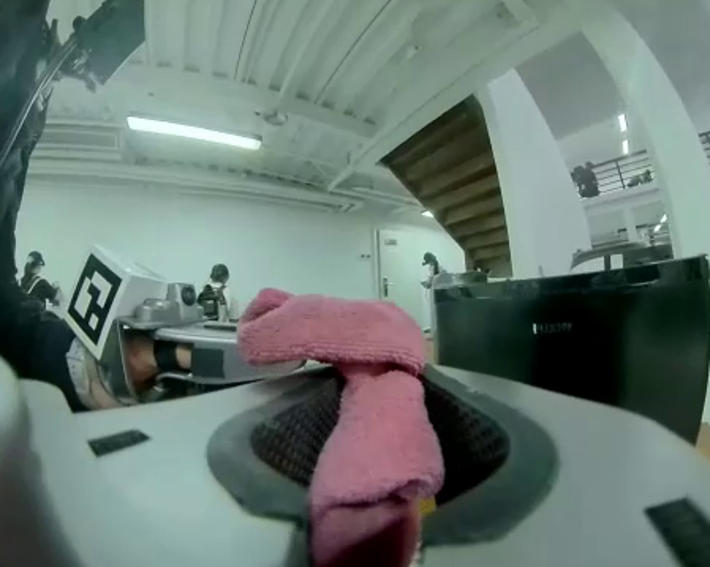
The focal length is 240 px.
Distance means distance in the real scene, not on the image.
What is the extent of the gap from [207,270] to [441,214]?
317.1 cm

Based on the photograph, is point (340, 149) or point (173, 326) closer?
point (173, 326)

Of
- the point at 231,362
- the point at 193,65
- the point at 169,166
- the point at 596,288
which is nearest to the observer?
the point at 231,362

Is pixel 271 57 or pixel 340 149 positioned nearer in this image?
pixel 271 57

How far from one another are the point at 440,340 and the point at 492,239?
307.3 cm

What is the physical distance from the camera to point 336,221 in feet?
12.671

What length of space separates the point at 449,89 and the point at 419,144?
81.6 centimetres

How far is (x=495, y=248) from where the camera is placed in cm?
300.7

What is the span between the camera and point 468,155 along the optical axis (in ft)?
6.984

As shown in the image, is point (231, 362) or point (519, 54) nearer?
point (231, 362)

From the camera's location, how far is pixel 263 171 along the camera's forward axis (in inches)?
119.05

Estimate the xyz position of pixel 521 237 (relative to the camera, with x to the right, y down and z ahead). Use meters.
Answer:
(1.021, -0.261, 1.253)

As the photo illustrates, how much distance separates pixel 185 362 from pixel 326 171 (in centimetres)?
329.2

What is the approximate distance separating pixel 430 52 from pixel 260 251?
3023 millimetres

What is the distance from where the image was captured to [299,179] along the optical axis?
10.807ft

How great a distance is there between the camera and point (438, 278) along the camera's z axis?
109.60 inches

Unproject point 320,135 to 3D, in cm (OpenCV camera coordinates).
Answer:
(-40.9, -160.0, 229.9)

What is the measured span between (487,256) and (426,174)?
156.7 cm

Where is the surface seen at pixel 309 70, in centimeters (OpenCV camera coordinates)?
(-40.8, -166.4, 145.0)

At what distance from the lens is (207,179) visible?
2526 mm

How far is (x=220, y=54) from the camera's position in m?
1.181

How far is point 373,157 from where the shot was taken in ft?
7.836

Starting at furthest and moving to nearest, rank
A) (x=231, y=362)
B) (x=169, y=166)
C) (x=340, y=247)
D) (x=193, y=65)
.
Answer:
(x=340, y=247) → (x=169, y=166) → (x=193, y=65) → (x=231, y=362)
